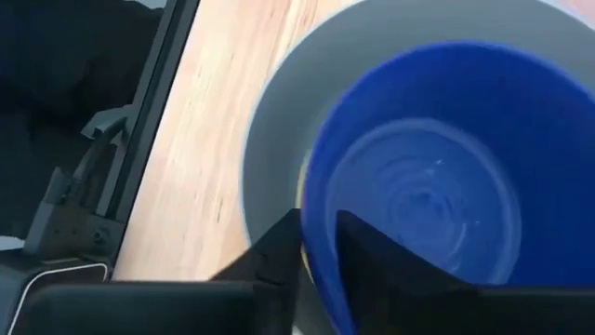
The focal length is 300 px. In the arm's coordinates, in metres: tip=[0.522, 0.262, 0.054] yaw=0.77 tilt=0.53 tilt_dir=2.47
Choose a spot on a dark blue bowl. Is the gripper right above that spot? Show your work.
Dark blue bowl: at (419, 194)
Spot straight below the gripper: (322, 220)
Gap right in the picture ~ 0.046 m
Gap up in the picture ~ 0.013 m
Picture right, in the arm's axes = (cos(yaw), sin(yaw)) = (cos(0.77), sin(0.77)) = (0.718, 0.696)
Picture up, in the arm's axes = (-sin(yaw), cos(yaw)) = (-0.696, 0.718)
Move = gap right * picture right + gap up * picture up = 0.046 * (0.718, 0.696) + 0.013 * (-0.696, 0.718) = (0.024, 0.041) m
Target = tip + move = (0.522, 0.262) + (0.024, 0.041) = (0.546, 0.303) m
Length of the move = sqrt(0.024**2 + 0.041**2) = 0.048 m
Lined up (within 0.02 m)? 0.048 >= 0.02, so no
